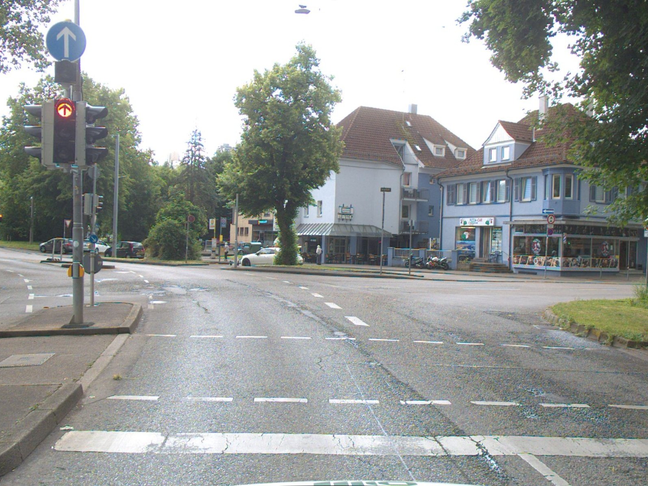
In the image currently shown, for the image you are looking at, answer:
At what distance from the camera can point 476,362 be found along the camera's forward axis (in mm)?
8660

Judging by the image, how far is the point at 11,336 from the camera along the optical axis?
10068 mm

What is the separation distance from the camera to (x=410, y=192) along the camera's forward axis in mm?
60112

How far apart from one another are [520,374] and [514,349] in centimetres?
215

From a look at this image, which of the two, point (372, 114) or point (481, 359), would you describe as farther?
point (372, 114)

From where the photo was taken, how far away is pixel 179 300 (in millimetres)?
16478

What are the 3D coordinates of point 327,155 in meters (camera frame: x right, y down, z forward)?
(0.16, -4.40, 34.33)

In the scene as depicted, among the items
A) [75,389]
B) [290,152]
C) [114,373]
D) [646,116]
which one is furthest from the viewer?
[290,152]

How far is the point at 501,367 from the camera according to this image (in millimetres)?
8303

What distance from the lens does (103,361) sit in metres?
7.85

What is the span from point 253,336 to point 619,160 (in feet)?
29.8

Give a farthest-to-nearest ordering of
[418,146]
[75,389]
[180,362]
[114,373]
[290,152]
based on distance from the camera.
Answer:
[418,146]
[290,152]
[180,362]
[114,373]
[75,389]

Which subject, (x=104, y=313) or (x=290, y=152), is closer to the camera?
(x=104, y=313)

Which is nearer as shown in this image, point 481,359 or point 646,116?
point 481,359

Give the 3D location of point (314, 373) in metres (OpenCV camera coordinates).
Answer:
(-0.11, 1.45, 7.66)

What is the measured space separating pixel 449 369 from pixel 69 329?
589 centimetres

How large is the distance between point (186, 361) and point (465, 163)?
48.5 meters

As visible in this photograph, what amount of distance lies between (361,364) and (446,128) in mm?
61266

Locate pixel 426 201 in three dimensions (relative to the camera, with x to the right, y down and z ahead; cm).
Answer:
(934, -362, 5942)

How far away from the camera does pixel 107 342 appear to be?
9.46 metres

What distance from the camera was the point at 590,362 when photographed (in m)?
9.09

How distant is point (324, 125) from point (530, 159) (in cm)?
1900

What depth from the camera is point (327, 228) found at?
5717 cm
